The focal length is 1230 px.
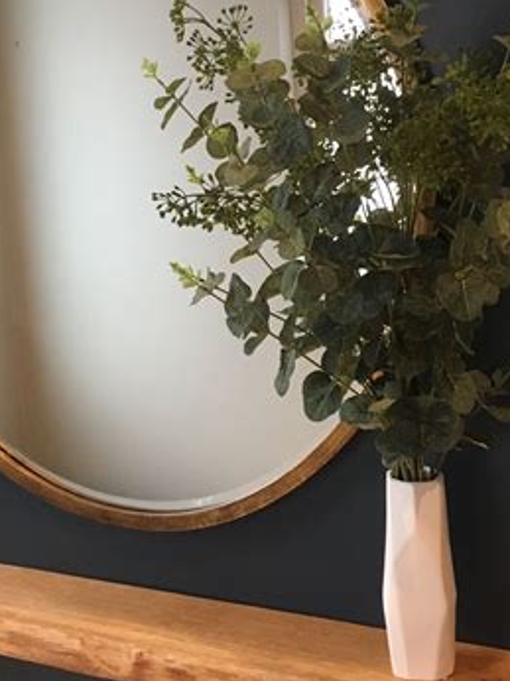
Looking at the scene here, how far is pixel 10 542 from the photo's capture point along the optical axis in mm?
1668

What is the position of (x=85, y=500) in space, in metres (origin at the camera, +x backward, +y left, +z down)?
(-1.55, 0.21, 0.20)

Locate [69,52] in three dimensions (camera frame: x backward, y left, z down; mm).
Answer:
(-1477, 226, -352)

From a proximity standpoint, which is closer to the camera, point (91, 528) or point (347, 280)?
point (347, 280)

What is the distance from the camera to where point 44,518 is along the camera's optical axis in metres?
1.63

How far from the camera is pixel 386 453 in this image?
1214 millimetres

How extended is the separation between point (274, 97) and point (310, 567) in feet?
1.87

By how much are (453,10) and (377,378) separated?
386mm

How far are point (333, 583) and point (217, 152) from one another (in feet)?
1.73

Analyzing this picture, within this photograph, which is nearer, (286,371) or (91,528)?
(286,371)

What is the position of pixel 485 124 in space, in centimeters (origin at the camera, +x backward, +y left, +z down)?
(-110, -21, -19)

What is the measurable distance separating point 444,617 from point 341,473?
225 millimetres

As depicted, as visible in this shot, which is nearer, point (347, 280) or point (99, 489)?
point (347, 280)

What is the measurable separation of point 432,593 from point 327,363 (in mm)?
254

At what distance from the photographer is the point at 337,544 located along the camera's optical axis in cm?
142

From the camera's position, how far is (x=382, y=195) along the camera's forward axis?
1.23 m

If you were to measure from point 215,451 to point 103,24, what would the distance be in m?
0.53

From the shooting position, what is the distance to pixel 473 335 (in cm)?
128

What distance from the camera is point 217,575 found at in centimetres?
151

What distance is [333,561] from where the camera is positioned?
4.69 feet

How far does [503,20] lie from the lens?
48.4 inches
